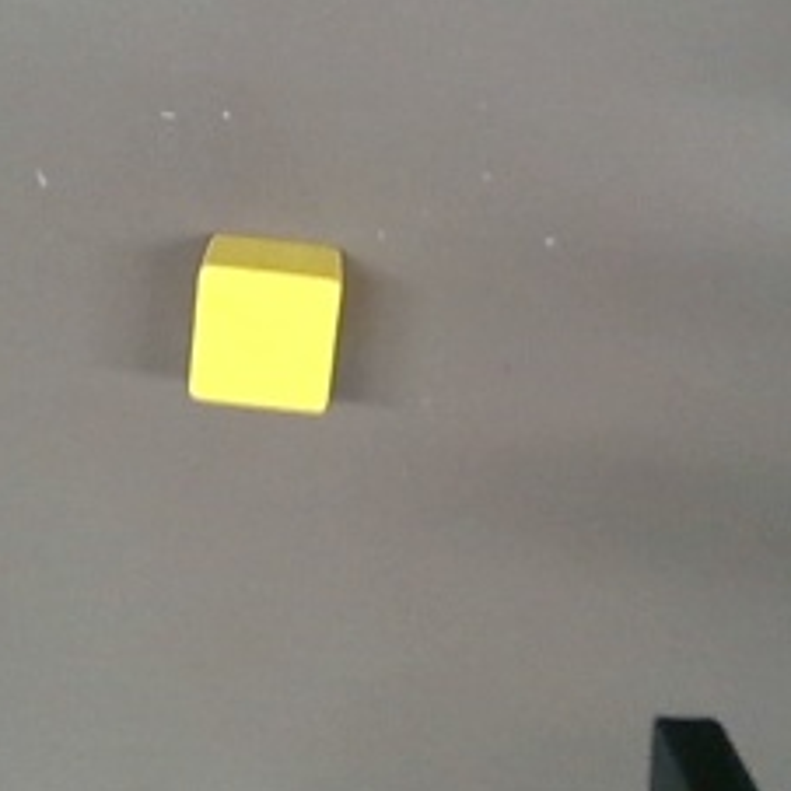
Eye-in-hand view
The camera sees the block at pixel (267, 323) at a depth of 0.480 metres.
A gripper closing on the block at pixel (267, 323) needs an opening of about 0.054 metres.
